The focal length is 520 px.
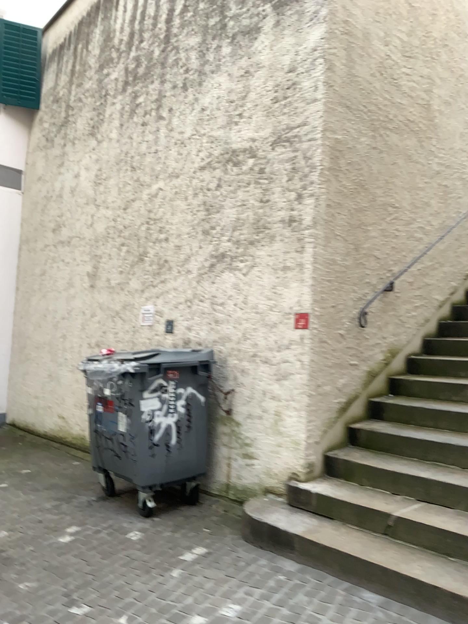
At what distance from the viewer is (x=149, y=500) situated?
421cm

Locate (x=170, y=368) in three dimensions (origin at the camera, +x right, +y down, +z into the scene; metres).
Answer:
(-0.52, 0.47, 4.27)

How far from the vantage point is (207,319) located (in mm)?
4906

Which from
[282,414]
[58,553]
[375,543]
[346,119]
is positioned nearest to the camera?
[375,543]

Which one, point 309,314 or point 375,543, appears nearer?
point 375,543

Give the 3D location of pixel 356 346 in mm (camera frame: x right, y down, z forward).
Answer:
(1005, 299, 4352)

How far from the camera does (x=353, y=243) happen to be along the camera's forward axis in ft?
14.2

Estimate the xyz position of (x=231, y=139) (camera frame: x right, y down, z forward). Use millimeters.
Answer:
(-32, -1597, 4883)

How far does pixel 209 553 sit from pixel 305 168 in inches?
114

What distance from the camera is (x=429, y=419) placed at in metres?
4.14

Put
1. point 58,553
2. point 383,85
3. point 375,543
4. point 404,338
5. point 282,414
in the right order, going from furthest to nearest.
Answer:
point 404,338, point 383,85, point 282,414, point 58,553, point 375,543

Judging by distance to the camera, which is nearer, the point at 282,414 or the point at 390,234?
the point at 282,414

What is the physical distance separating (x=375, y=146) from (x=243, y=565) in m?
3.47

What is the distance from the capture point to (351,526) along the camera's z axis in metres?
3.43

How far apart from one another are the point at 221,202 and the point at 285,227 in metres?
0.91

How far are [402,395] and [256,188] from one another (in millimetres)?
2204

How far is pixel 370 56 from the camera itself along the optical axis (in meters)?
4.50

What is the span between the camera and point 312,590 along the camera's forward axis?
2.93m

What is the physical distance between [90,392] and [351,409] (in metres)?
2.31

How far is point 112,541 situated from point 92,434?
1214 mm

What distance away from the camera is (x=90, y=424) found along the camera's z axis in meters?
4.76

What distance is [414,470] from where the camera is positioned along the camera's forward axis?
3516 mm

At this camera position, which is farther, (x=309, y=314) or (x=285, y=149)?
(x=285, y=149)
